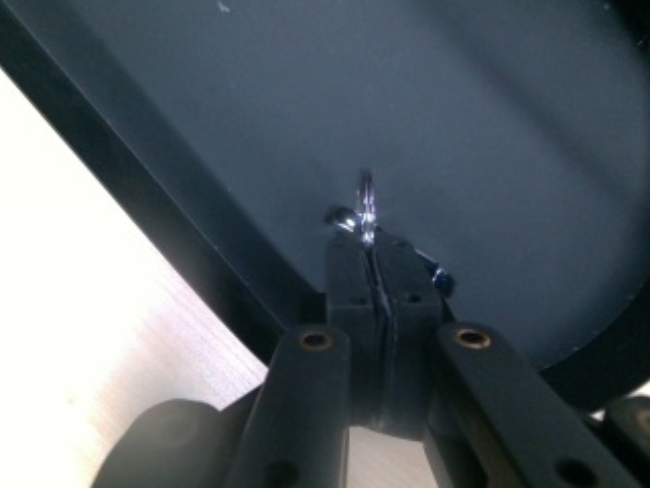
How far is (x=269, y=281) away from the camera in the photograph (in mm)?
156

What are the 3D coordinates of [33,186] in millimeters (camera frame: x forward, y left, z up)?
(159, 105, 21)

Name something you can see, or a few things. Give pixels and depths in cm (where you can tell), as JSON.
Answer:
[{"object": "small shiny metal ring", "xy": [366, 208]}, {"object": "tray floor", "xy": [466, 123], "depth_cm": 14.3}]

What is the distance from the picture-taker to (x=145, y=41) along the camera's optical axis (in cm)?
14.8

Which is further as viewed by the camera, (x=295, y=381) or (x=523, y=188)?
(x=523, y=188)

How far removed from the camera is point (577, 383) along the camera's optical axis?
137 mm

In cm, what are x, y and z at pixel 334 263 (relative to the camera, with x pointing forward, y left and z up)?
(10.0, -0.2, -0.4)

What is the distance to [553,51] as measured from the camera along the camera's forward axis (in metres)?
0.138

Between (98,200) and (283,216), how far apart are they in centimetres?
6.7

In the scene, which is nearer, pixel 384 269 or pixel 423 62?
pixel 384 269

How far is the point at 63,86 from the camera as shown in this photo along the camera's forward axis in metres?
0.150

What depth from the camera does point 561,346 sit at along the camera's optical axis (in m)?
0.150

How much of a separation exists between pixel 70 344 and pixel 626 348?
192mm

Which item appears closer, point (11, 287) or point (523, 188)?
point (523, 188)

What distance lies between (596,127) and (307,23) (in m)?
0.099

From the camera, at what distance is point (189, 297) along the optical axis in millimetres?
160

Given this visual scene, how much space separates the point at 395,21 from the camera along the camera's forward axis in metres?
0.141

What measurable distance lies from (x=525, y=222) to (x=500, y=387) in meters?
0.099
